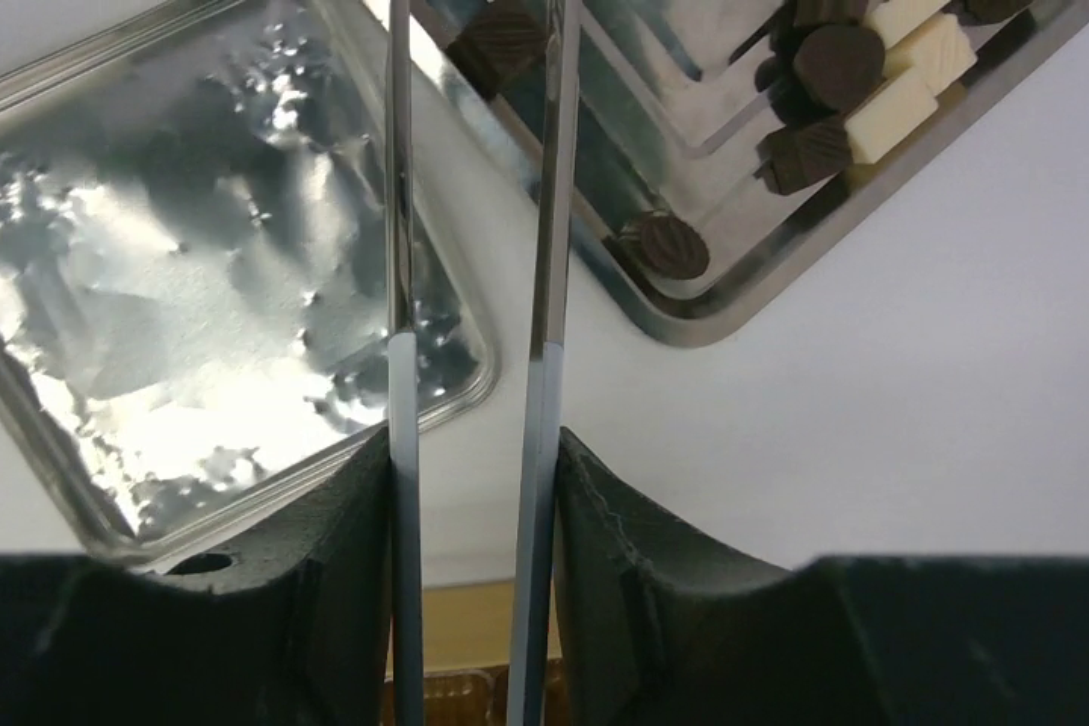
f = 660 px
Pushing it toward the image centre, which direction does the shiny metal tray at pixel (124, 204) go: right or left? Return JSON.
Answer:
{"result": "right"}
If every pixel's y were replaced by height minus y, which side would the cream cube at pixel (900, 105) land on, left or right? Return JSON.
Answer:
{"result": "right"}
